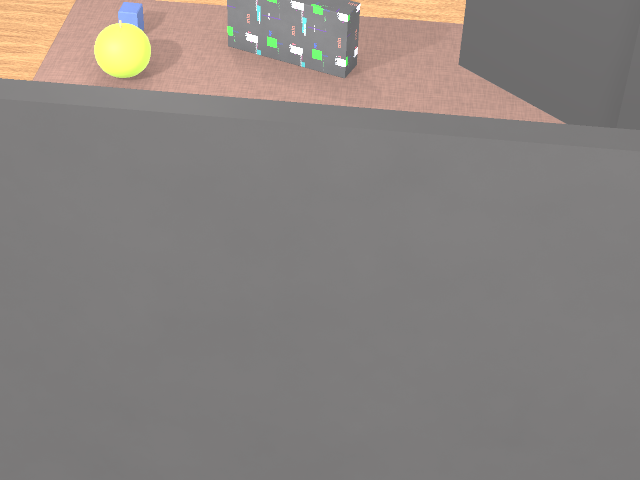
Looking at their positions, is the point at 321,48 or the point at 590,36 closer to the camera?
the point at 590,36

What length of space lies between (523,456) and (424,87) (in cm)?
81.7

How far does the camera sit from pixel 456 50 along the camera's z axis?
159.1cm

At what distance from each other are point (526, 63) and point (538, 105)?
50 millimetres

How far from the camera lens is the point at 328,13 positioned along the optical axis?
148.0cm

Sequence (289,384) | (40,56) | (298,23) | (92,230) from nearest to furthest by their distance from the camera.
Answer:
(92,230) → (289,384) → (298,23) → (40,56)

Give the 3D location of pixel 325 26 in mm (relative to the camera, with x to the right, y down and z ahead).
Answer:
(7, -267, 1494)

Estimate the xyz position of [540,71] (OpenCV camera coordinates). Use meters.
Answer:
(0.244, -0.187, 1.324)

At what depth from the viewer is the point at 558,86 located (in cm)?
131.3

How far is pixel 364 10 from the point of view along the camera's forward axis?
3433 millimetres

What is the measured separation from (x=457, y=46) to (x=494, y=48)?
0.790 ft

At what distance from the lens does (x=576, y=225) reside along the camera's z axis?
64.9 centimetres

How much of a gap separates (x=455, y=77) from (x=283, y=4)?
0.240 metres

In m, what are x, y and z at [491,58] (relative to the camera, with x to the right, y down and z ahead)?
(0.197, -0.209, 1.373)

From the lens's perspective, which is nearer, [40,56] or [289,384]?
[289,384]

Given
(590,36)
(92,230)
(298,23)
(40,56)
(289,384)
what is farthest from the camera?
(40,56)

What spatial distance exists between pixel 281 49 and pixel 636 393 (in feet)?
3.016

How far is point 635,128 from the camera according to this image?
1222 mm

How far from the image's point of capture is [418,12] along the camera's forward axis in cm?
343.4

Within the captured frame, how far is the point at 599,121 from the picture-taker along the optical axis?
4.231ft

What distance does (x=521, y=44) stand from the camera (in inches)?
52.30

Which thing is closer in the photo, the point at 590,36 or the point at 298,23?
the point at 590,36

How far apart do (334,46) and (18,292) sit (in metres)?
0.852
